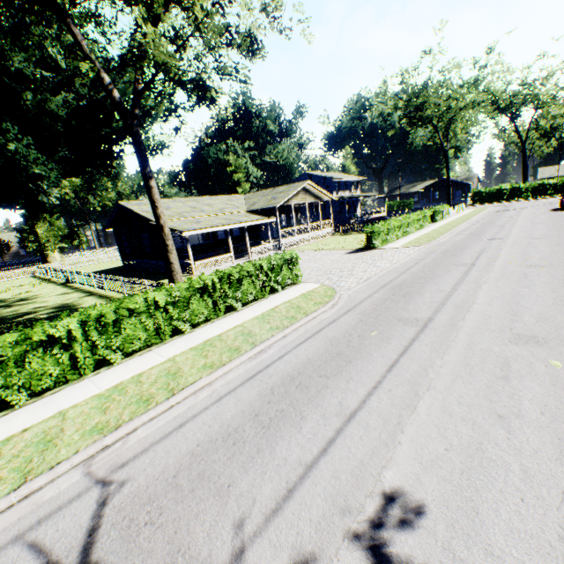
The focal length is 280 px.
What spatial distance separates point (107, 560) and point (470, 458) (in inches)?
198

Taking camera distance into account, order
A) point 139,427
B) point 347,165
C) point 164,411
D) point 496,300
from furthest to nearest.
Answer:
1. point 347,165
2. point 496,300
3. point 164,411
4. point 139,427

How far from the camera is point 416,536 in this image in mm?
3295

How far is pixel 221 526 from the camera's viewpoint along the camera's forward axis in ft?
12.1

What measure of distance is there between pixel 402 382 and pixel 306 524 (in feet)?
11.5

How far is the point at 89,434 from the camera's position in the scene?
560 cm

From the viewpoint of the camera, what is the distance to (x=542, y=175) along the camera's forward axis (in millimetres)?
61969

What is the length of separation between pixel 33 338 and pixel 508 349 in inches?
462

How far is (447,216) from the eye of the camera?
3847 cm

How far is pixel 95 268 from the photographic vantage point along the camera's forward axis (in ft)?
121

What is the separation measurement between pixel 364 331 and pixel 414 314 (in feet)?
6.83

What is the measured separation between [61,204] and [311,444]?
294 ft

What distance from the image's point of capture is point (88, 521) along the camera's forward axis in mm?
4004

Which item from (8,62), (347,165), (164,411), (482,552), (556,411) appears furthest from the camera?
(347,165)

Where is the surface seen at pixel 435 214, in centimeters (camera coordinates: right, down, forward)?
(1924, -843, 3528)

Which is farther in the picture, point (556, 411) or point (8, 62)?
point (8, 62)

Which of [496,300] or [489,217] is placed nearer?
[496,300]

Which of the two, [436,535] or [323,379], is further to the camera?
[323,379]

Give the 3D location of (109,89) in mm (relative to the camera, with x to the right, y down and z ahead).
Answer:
(-7350, -8215, 12031)

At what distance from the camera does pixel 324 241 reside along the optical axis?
32438 millimetres

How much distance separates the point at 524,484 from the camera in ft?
12.1

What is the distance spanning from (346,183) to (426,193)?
35.1 metres

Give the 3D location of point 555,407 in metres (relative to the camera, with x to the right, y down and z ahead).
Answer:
(4.70, 2.16, 4.85)
